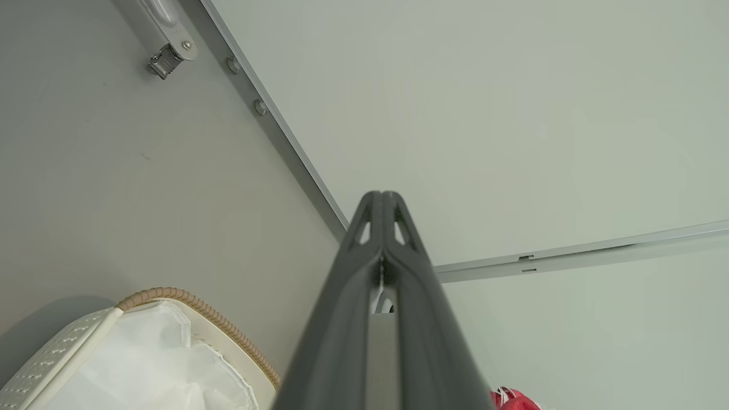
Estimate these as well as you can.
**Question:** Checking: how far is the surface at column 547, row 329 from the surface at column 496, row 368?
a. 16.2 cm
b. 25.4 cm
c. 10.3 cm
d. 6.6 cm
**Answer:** b

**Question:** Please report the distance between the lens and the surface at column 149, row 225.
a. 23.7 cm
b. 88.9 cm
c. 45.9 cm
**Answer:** c

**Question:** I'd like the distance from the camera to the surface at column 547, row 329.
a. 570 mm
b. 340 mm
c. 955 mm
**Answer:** c

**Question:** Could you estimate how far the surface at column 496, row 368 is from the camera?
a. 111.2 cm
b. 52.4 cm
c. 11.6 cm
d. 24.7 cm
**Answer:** a

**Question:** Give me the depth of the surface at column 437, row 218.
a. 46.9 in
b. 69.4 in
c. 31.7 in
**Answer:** c

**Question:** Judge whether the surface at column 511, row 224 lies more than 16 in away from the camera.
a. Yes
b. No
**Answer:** a

